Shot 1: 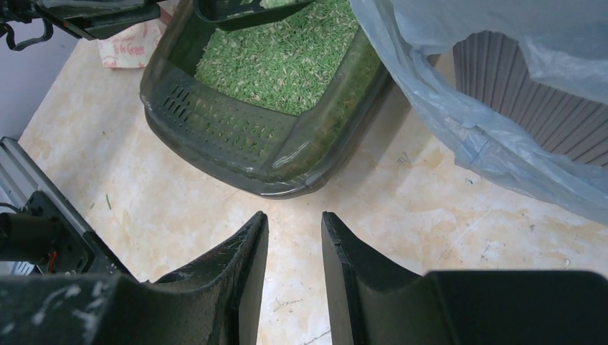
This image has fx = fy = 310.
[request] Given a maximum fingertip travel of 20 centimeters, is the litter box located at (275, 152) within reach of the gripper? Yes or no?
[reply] Yes
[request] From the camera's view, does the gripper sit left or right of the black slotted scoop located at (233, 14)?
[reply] Right
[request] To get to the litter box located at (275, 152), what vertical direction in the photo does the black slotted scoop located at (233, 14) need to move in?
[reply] Down
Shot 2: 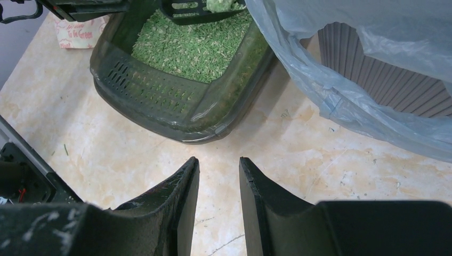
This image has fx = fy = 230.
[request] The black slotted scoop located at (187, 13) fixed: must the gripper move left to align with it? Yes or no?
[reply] Yes
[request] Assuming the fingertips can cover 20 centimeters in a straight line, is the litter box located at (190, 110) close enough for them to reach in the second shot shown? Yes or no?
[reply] Yes
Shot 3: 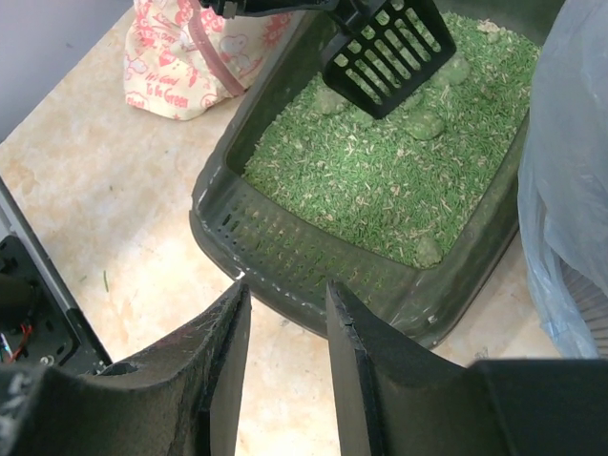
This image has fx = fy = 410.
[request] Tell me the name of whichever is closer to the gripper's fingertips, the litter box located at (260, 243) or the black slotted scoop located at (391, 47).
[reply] The litter box
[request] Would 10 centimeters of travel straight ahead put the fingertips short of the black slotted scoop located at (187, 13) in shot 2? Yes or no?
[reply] Yes
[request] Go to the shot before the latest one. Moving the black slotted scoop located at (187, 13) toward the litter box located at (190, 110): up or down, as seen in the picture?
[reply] Down
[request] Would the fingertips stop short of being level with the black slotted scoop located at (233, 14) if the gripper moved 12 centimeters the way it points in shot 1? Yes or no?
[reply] Yes
